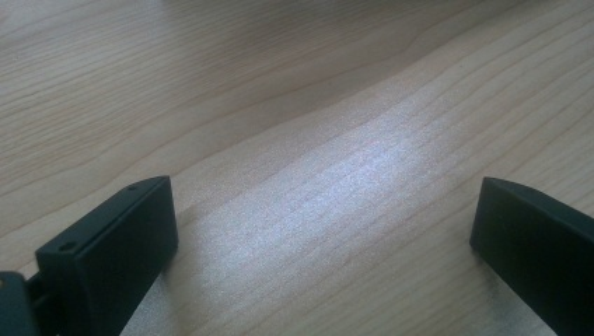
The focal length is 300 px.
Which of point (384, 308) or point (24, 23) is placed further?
point (24, 23)

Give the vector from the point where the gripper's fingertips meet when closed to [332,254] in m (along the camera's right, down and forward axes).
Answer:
(0.004, 0.028, 0.009)

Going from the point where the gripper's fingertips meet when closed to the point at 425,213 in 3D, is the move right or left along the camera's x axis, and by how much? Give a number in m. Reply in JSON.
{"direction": "right", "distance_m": 0.045}

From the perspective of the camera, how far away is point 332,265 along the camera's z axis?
0.120 meters

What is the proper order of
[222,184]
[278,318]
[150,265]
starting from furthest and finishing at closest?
[222,184]
[278,318]
[150,265]

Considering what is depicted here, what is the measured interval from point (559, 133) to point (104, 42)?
252 millimetres

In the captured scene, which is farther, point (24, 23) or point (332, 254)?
point (24, 23)

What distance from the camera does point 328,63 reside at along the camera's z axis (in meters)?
0.170

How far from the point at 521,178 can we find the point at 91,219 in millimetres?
165

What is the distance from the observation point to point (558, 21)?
7.34 inches

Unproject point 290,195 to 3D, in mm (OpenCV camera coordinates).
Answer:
(-2, 12, 134)

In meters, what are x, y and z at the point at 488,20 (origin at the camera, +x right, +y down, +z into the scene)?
(0.120, -0.092, 0.187)

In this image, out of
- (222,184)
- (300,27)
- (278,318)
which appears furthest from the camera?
(300,27)

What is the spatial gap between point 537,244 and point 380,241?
60 mm

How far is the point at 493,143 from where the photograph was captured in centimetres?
14.6

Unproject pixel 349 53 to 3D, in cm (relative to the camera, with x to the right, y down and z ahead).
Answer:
(3.1, -6.5, 17.4)

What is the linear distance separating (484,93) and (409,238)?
3.72 inches

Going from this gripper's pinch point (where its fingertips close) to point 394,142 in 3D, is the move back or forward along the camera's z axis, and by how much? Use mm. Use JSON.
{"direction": "forward", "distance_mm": 34}

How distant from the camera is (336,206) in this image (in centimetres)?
13.1

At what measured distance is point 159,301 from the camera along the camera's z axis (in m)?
0.096

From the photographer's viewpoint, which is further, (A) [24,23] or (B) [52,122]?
(A) [24,23]

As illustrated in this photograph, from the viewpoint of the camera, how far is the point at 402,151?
14.3 cm

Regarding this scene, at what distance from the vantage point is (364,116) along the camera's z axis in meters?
0.153

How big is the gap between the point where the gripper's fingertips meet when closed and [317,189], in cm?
2.2

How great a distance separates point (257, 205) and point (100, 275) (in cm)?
7.3

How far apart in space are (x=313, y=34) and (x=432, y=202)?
118 millimetres

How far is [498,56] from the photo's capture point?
17.3 centimetres
